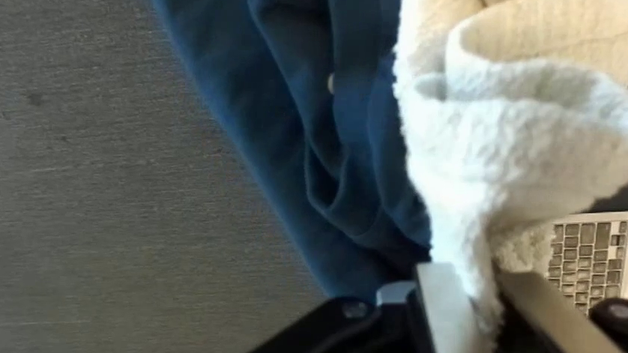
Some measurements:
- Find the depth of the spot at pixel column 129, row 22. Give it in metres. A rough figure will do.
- It's roughly 1.5 m from the lens.
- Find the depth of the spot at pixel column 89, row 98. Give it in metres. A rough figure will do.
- It's roughly 1.6 m from the lens.
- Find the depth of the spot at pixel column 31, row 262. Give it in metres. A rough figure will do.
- It's roughly 1.9 m from the lens.
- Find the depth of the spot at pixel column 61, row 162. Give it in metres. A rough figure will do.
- It's roughly 1.7 m from the lens.
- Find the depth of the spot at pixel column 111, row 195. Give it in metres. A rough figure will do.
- It's roughly 1.7 m from the lens.
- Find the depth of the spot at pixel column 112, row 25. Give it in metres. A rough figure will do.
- It's roughly 1.5 m from the lens.
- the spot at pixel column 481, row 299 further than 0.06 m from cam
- Yes.
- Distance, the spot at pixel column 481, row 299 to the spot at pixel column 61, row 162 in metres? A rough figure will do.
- Somewhere around 1.8 m.
